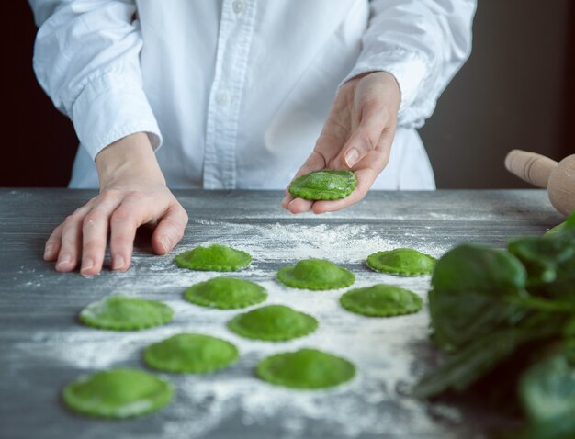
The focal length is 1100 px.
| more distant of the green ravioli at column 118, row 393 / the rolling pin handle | The rolling pin handle. |
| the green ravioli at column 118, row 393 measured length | 69 millimetres. |
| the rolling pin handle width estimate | 29 millimetres. |
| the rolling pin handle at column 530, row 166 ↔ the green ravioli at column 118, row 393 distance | 568 millimetres. |
